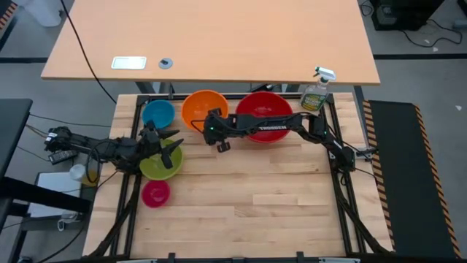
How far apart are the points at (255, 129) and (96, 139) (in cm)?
54.9
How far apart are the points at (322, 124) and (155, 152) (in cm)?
57.5
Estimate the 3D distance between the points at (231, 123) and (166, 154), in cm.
25.2
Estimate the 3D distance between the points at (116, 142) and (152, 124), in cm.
14.9
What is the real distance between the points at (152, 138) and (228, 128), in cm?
26.0
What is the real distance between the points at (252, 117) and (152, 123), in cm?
36.1
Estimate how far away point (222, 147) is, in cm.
95.8
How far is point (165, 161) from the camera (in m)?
0.791
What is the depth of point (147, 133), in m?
0.769
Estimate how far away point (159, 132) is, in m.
0.848
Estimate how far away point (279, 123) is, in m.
0.754
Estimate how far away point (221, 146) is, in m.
0.956
